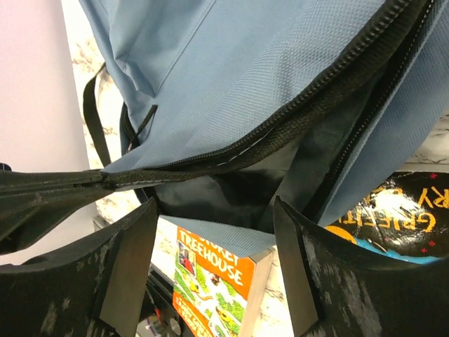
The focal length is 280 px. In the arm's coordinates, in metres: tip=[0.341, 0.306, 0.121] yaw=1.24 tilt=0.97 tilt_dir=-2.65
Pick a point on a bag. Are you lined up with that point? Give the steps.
Bag: at (261, 101)
Going straight down, the gripper lands at: (298, 175)
Gap right in the picture ≈ 0.023 m (measured parallel to the ground, though from here the point appears left of the landing spot)
Gap up in the picture ≈ 0.054 m
Picture right, in the arm's axes = (cos(yaw), sin(yaw)) = (cos(1.24), sin(1.24)) = (0.325, 0.946)
Picture up, in the arm's axes = (-sin(yaw), cos(yaw)) = (-0.946, 0.325)
Move = gap right × picture right + gap up × picture up = 0.023 × (0.325, 0.946) + 0.054 × (-0.946, 0.325) = (-0.044, 0.039) m
Goal = tip + move = (0.341, 0.306) + (-0.044, 0.039) = (0.297, 0.345) m
Length of the move = √((-0.044)² + 0.039²) = 0.059 m
Lined up (within 0.02 m)? 0.059 ≥ 0.02, so no
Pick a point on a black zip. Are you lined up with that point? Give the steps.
Black zip: at (400, 61)
Going straight down, the gripper lands at: (298, 175)
Gap right in the picture ≈ 0.067 m
Gap up in the picture ≈ 0.070 m
Picture right, in the arm's axes = (cos(yaw), sin(yaw)) = (cos(1.24), sin(1.24)) = (0.325, 0.946)
Picture up, in the arm's axes = (-sin(yaw), cos(yaw)) = (-0.946, 0.325)
Move = gap right × picture right + gap up × picture up = 0.067 × (0.325, 0.946) + 0.070 × (-0.946, 0.325) = (-0.044, 0.086) m
Goal = tip + move = (0.341, 0.306) + (-0.044, 0.086) = (0.297, 0.392) m
Length of the move = √((-0.044)² + 0.086²) = 0.097 m
Lined up (within 0.02 m)? 0.097 ≥ 0.02, so no
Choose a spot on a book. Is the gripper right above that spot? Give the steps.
Book: at (223, 265)
Going straight down, the gripper lands at: (298, 175)
Gap right in the picture ≈ -0.084 m
Gap up in the picture ≈ -0.117 m
Picture right, in the arm's axes = (cos(yaw), sin(yaw)) = (cos(1.24), sin(1.24)) = (0.325, 0.946)
Picture up, in the arm's axes = (-sin(yaw), cos(yaw)) = (-0.946, 0.325)
Move = gap right × picture right + gap up × picture up = -0.084 × (0.325, 0.946) + (-0.117) × (-0.946, 0.325) = (0.083, -0.117) m
Goal = tip + move = (0.341, 0.306) + (0.083, -0.117) = (0.424, 0.189) m
Length of the move = √(0.083² + (-0.117)²) = 0.143 m
Lined up (within 0.02 m)? 0.143 ≥ 0.02, so no
